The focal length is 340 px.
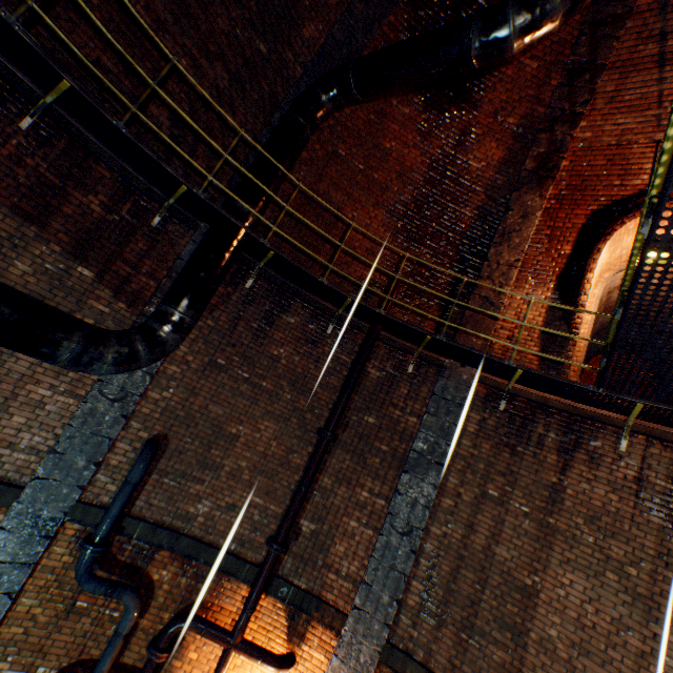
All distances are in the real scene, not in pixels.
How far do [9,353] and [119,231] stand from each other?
2325 millimetres

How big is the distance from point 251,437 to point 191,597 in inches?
107

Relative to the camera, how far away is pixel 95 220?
5.20m

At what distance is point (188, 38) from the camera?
546cm

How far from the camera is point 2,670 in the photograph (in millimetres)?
4805

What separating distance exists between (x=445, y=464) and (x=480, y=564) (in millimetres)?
1622

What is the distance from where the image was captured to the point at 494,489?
6.01 m

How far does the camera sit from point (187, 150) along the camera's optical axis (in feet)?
19.4

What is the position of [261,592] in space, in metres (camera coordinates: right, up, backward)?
(-1.24, -4.23, -5.56)

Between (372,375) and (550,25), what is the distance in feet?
19.0

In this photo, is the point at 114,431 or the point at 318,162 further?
the point at 318,162

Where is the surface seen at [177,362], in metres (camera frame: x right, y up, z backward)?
(-2.83, -0.46, -5.98)

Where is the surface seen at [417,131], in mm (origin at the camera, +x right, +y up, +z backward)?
(1722, 4321, -7109)

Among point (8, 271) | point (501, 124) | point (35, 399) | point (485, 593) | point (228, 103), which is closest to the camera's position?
point (8, 271)

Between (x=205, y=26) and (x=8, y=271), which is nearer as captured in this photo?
(x=8, y=271)

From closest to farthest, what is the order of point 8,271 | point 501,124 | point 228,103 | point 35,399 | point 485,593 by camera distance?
point 8,271 → point 35,399 → point 485,593 → point 228,103 → point 501,124

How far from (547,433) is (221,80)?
28.1 ft

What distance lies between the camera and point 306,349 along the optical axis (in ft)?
22.5

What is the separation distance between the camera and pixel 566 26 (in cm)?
611

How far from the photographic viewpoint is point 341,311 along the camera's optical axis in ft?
22.2

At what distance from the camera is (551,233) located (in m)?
6.89

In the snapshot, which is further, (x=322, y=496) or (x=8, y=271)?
(x=322, y=496)

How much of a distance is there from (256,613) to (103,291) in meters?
5.96
